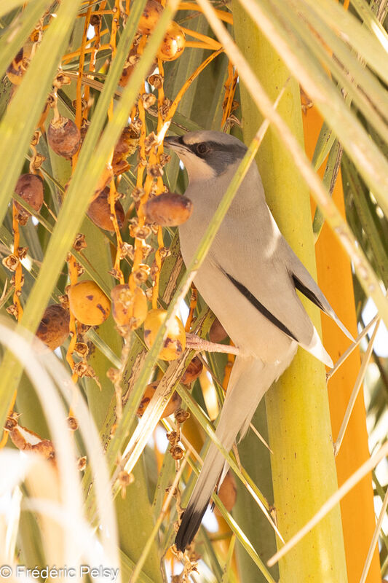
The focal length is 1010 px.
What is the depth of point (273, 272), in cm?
57.2
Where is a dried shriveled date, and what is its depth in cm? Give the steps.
Position in the image: (168, 209)
Endpoints: (144, 211), (192, 207)
Apparent span = √((192 − 144)² + (211 − 207)²) = 48 px
True span ≈ 2.2 cm
Distance from the camera = focal length × true span ÷ apparent span = 1010 × 2.2 ÷ 48 = 46.3 cm
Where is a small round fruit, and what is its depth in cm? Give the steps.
Position in the image: (29, 194)
Endpoints: (24, 224), (32, 174)
Apparent span = √((32 − 24)² + (224 − 174)²) = 51 px
True span ≈ 2.5 cm
Distance from the camera = focal length × true span ÷ apparent span = 1010 × 2.5 ÷ 51 = 49.5 cm
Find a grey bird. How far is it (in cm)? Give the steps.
Position in the image: (243, 294)
Endpoints: (182, 551), (237, 140)
Apparent span = √((237 − 182)² + (551 − 140)²) = 415 px
True span ≈ 24.3 cm
Distance from the camera = focal length × true span ÷ apparent span = 1010 × 24.3 ÷ 415 = 59.1 cm
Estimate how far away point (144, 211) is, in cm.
44.5
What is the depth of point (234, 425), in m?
0.593
